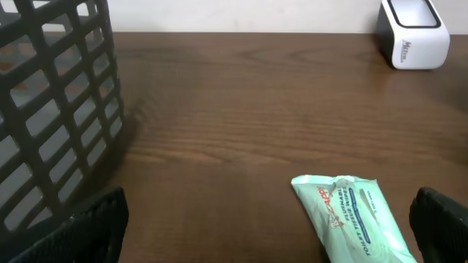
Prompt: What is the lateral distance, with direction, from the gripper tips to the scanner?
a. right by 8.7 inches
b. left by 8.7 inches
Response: a

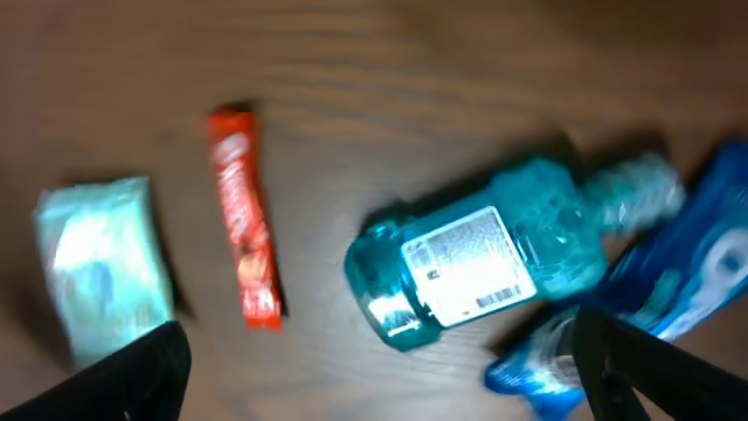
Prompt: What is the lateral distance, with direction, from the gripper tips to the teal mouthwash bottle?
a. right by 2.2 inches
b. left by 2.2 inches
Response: a

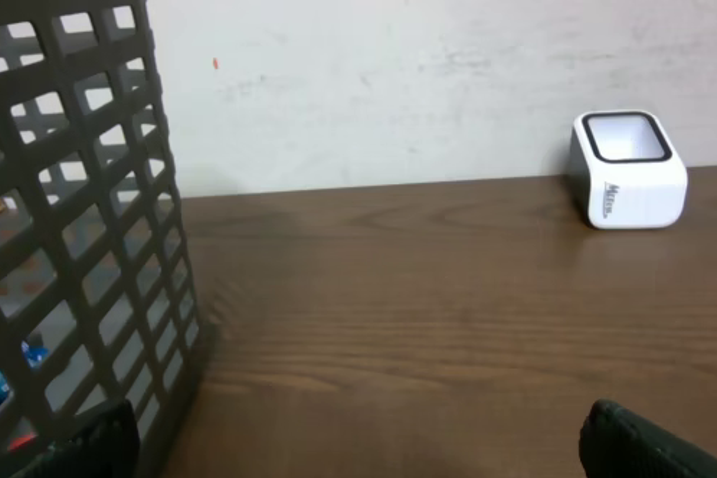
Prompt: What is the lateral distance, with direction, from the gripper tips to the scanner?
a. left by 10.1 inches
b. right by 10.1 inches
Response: b

